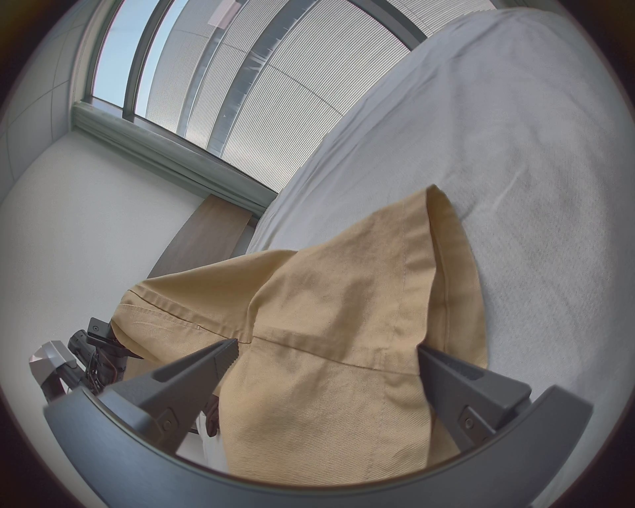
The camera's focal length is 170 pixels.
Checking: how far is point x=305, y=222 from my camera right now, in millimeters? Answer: Roughly 352 mm
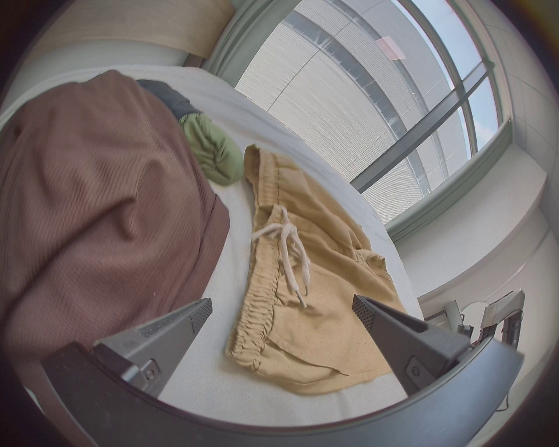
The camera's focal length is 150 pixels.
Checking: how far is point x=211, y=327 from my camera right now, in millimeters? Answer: Roughly 101 mm
